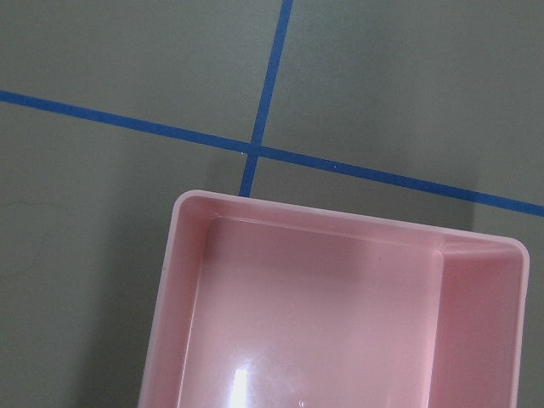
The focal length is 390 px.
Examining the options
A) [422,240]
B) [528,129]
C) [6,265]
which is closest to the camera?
[422,240]

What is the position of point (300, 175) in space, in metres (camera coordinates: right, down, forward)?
(0.026, -0.026, 0.371)

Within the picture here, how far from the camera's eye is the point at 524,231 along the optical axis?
374 mm

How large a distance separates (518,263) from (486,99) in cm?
18.4

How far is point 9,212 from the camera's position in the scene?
1.181ft

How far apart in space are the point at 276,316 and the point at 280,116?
187mm

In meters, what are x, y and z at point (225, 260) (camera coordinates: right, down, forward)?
(-0.043, 0.052, 0.355)

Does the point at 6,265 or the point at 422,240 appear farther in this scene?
the point at 6,265

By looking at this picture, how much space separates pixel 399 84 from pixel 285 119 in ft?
0.384

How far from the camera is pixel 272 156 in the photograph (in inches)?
14.66

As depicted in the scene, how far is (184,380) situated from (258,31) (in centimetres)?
33.2

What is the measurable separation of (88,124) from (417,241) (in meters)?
0.320

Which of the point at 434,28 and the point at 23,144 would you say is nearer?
the point at 23,144

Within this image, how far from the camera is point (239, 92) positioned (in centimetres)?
37.7

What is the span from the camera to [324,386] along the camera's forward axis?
0.347 metres

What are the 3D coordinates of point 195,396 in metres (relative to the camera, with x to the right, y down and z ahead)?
(-0.067, 0.169, 0.341)

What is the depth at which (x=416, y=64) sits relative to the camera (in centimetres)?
38.6

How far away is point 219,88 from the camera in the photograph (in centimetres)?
37.7

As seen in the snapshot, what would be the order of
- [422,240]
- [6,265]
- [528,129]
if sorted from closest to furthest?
[422,240] → [6,265] → [528,129]

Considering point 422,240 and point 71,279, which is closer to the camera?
point 422,240

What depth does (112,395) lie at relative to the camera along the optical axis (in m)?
0.347

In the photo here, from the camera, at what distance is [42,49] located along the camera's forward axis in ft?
1.230

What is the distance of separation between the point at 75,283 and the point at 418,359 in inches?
12.55
